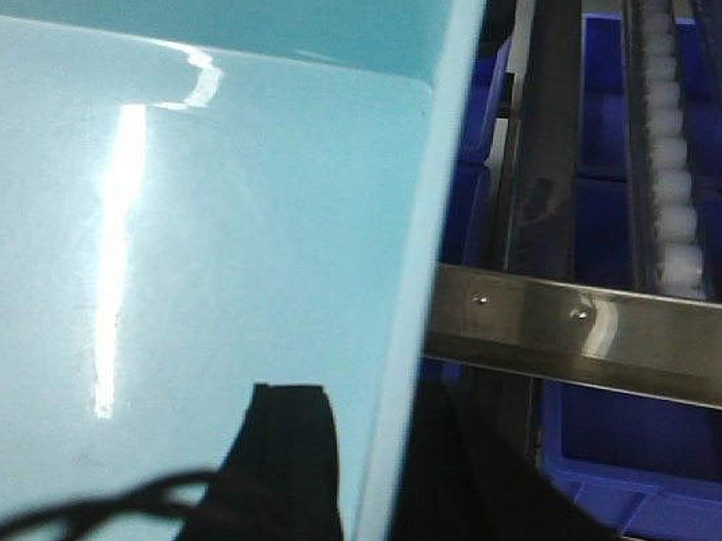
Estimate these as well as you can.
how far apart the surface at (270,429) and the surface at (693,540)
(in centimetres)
83.8 cm.
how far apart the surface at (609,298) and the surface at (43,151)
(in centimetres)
28.3 cm.
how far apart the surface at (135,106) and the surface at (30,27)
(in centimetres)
4.5 cm.
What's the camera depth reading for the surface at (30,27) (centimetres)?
21.6 cm.
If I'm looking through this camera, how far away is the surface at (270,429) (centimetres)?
9.1 cm.
